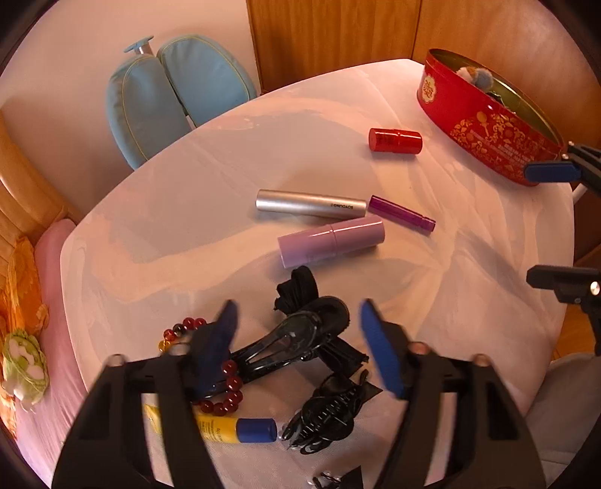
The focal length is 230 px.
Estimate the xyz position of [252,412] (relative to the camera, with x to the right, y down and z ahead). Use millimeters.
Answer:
(-30, 109, 122)

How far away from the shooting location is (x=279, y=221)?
18.3 cm

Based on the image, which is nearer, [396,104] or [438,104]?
[438,104]

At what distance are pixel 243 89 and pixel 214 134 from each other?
0.457 meters

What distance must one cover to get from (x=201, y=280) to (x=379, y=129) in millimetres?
213

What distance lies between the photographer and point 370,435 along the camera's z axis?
0.109 metres

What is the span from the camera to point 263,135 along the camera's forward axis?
0.766ft

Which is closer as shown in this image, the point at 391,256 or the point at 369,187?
the point at 391,256

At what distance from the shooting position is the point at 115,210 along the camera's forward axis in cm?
20.4

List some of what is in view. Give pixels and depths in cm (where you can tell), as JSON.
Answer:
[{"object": "black hair tie", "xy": [301, 286]}, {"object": "red bead bracelet", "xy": [227, 382]}, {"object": "yellow tube", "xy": [222, 429], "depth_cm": 10.3}, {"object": "lilac tube", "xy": [331, 241], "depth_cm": 15.0}, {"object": "long black hair clip", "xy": [289, 344], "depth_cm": 11.5}]

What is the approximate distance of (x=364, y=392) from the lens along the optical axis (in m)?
0.108

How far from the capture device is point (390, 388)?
0.232 ft

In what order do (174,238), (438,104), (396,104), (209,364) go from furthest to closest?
(396,104) > (438,104) > (174,238) > (209,364)

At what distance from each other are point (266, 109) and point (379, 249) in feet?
0.742

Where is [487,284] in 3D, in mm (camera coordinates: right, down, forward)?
(162, 33, 146)

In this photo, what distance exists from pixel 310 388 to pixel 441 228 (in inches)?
6.44

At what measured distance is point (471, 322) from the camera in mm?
135

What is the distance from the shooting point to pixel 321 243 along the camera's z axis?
5.87 inches
